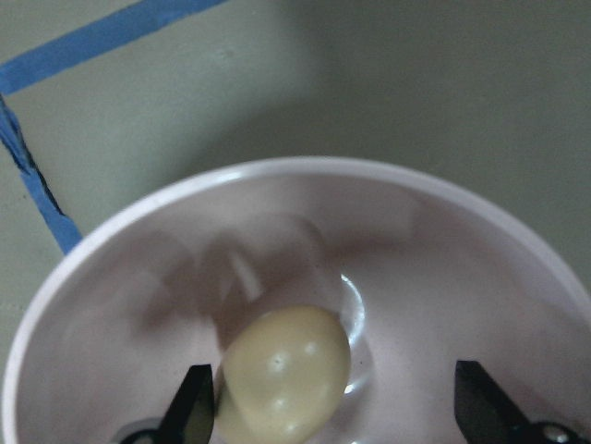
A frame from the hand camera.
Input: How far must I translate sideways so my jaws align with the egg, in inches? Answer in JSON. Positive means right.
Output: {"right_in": -0.7}
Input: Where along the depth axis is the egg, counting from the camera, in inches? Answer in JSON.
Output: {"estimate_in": 5.5}
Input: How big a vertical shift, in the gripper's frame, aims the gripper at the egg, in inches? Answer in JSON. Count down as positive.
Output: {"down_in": -0.5}
